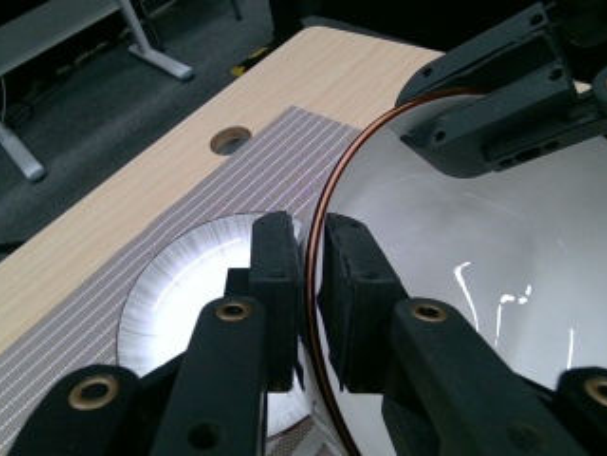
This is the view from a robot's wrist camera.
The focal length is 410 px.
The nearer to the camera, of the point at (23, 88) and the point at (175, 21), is the point at (23, 88).
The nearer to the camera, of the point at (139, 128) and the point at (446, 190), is the point at (446, 190).
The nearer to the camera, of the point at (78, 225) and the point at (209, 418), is the point at (209, 418).
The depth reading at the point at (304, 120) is 18.5 inches.
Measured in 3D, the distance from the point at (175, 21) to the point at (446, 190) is 99.4 inches.
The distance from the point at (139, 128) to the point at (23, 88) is 30.9 inches.
